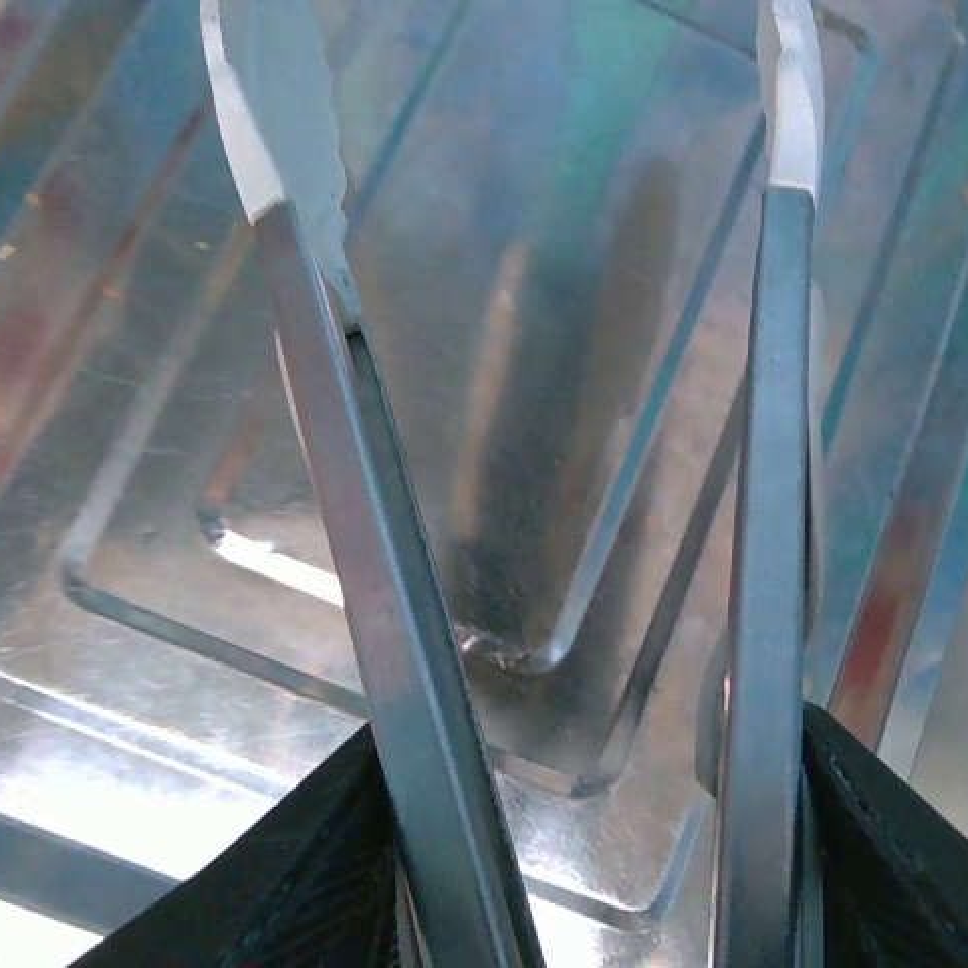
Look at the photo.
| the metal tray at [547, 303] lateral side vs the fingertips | left |
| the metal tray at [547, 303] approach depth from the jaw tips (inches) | 5 |
